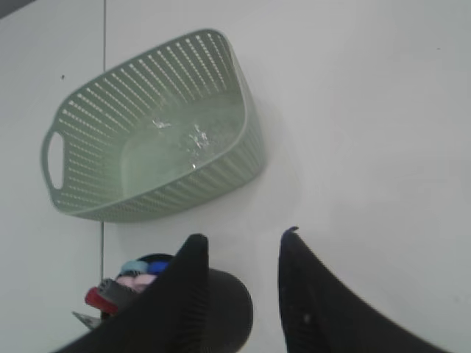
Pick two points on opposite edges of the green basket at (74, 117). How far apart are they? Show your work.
True size ≈ 16.8 cm
Opposite edges: (118, 66), (177, 212)
Size in pixels = sqrt((177 - 118)^2 + (212 - 66)^2) = 157 px
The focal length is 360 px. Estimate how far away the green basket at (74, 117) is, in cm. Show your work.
Distance from the camera = focal length * true size / size in pixels = 360 * 16.8 / 157 = 38.5 cm
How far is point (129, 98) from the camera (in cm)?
42.6
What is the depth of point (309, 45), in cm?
41.2
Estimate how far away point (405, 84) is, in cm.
35.1
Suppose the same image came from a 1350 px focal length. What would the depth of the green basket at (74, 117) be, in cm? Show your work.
Distance from the camera = focal length * true size / size in pixels = 1350 * 16.8 / 157 = 144.5 cm
